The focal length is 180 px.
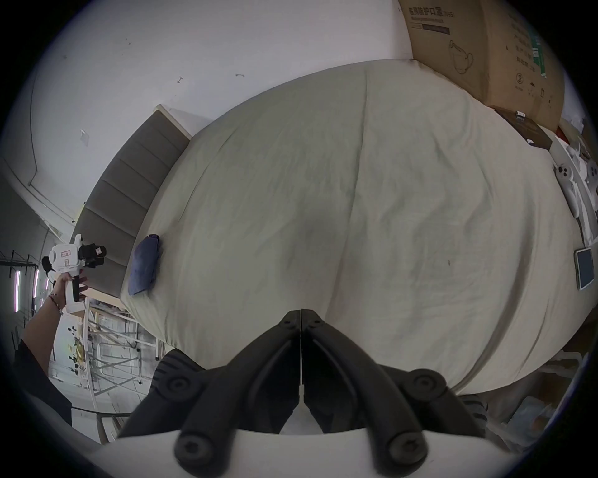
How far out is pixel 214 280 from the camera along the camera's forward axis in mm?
283

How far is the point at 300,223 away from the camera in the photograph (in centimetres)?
26.0

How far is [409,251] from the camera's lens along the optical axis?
0.183m

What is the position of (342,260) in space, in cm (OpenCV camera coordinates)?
(5.4, 2.7, 21.2)

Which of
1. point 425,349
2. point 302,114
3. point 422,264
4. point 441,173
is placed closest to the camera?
point 425,349

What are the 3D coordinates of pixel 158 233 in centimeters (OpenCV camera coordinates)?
(-49.2, -1.9, 49.3)

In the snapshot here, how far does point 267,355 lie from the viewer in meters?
0.064

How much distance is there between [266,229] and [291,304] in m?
0.126

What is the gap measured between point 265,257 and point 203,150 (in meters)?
0.666

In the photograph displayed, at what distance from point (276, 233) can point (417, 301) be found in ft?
0.699

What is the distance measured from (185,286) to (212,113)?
111.7cm

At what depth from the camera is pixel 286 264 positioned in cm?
24.1

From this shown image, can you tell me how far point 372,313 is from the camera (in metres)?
0.174

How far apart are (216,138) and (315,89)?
0.450m

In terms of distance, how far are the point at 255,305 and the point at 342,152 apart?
29.3 centimetres

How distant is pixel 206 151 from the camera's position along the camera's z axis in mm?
615

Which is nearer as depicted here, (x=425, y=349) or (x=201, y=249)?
(x=425, y=349)

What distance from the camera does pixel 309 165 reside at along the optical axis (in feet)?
1.005

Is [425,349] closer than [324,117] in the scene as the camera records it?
Yes

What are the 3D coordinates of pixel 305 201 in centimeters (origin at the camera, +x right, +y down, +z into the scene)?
(1.1, -6.0, 27.3)

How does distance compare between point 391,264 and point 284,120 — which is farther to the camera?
point 284,120

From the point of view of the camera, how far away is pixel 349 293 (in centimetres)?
19.4

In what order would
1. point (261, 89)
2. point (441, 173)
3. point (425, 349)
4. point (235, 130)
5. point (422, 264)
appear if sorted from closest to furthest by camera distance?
point (425, 349), point (422, 264), point (441, 173), point (235, 130), point (261, 89)
